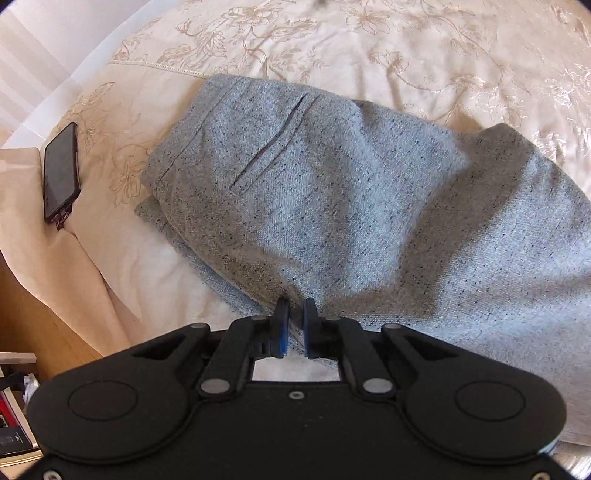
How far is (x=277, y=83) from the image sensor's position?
8.68 inches

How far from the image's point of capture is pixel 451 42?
0.242m

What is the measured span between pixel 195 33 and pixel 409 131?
1.121ft

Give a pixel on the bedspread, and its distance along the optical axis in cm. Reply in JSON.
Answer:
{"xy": [406, 55], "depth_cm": 24.3}

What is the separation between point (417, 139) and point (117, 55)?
19.83 inches

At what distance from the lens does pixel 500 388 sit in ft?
0.158

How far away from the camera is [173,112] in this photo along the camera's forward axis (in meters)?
0.264

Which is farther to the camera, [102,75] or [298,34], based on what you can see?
[102,75]

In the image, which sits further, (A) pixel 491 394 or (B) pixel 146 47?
(B) pixel 146 47

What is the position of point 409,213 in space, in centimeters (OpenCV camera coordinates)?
(8.4, -2.0, 19.8)

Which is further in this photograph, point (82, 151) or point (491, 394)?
point (82, 151)

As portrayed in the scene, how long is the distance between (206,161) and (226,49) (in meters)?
0.193

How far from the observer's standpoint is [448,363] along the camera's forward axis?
6.4 centimetres

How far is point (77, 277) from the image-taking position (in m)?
0.229

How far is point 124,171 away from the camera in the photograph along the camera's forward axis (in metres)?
0.256

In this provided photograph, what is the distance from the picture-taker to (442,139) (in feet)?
0.660

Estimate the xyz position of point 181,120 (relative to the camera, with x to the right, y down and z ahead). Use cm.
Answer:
(-10.9, -11.0, 22.0)

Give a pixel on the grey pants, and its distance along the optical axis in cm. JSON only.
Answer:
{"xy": [332, 192], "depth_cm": 19.9}

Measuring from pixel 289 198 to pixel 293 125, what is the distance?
0.203 ft
